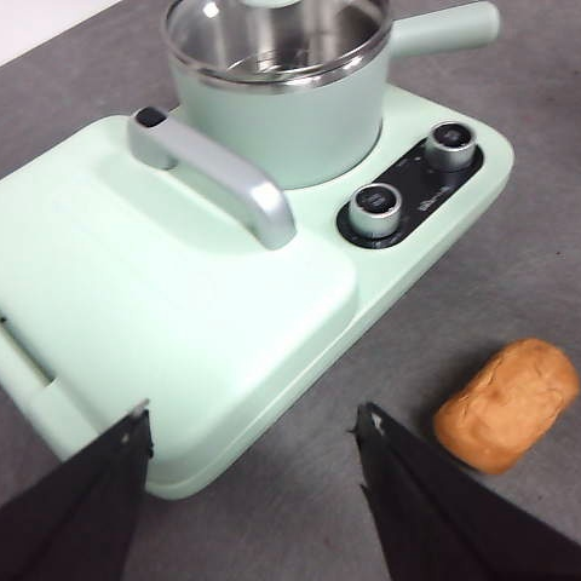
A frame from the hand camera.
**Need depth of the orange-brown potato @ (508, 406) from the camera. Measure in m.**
I'd estimate 0.309 m.

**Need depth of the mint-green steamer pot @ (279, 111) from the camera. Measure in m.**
I'd estimate 0.353 m.

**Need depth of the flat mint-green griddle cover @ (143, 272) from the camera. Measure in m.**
I'd estimate 0.328 m.

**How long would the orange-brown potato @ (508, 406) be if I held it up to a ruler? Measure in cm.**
Estimated 9.2 cm.

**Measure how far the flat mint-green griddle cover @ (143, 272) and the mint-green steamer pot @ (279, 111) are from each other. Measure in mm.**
About 135 mm apart.

